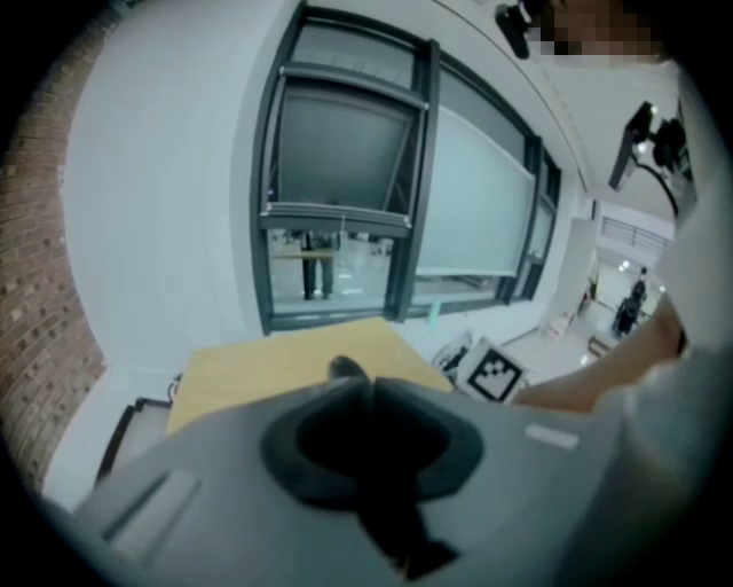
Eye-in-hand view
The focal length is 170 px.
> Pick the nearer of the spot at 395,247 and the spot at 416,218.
The spot at 416,218
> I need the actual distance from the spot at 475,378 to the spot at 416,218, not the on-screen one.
100.7 centimeters
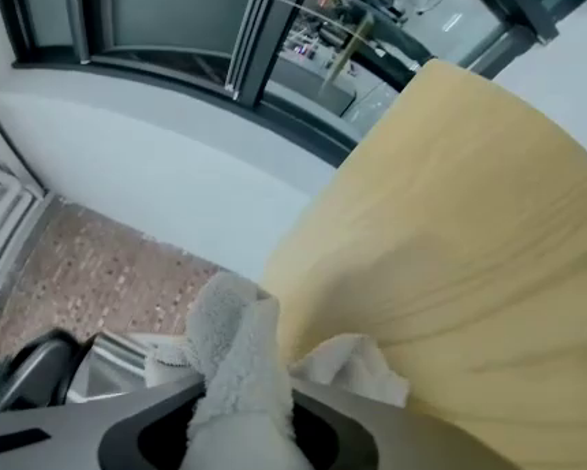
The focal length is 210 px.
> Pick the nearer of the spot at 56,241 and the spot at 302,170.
The spot at 302,170
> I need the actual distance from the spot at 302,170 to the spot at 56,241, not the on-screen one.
193.5 centimeters
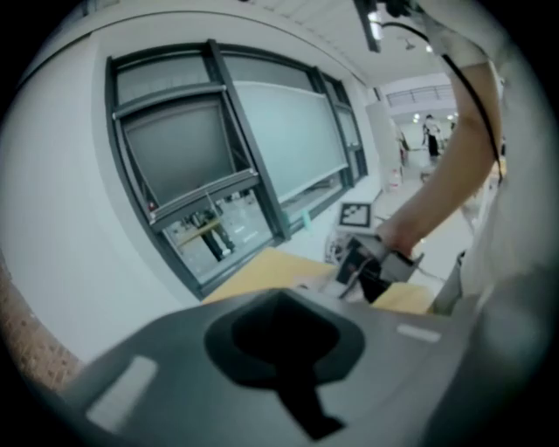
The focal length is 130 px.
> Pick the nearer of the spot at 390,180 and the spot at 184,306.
The spot at 184,306
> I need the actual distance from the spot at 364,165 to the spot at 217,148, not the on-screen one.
255.8 centimeters
